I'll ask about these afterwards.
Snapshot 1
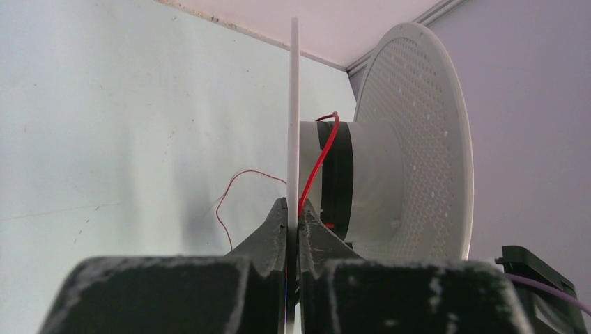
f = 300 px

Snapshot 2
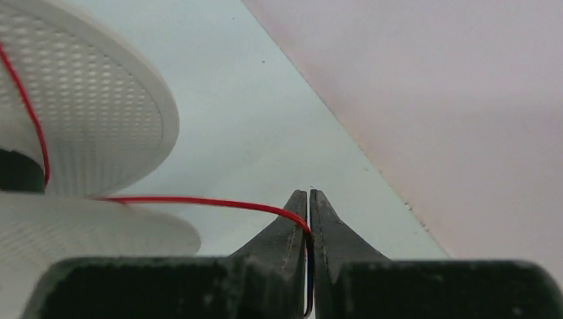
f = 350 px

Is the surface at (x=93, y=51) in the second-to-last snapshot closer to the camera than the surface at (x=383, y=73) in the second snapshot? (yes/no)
Yes.

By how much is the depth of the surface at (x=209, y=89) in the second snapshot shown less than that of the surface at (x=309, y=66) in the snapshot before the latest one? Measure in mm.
380 millimeters.

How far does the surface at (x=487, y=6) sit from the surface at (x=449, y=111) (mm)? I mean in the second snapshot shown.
160 millimeters.

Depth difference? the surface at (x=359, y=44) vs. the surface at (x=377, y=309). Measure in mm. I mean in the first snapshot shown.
899 millimeters.

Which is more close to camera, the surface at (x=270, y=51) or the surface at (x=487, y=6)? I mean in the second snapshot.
The surface at (x=487, y=6).

